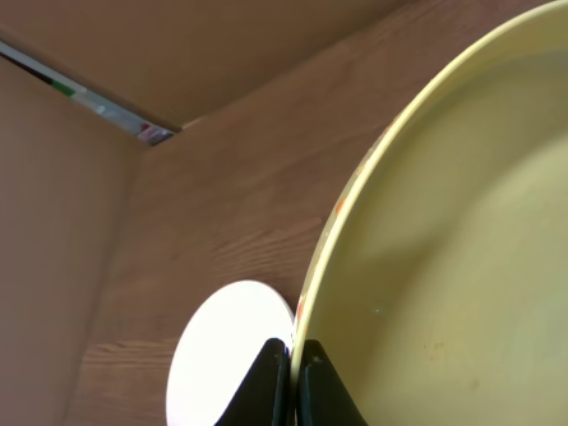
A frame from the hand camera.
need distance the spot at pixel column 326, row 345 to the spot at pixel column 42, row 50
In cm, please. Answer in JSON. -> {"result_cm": 75.7}
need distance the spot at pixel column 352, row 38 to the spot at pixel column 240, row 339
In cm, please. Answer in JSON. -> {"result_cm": 39.4}
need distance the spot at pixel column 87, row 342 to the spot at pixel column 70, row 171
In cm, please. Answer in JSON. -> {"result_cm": 29.7}
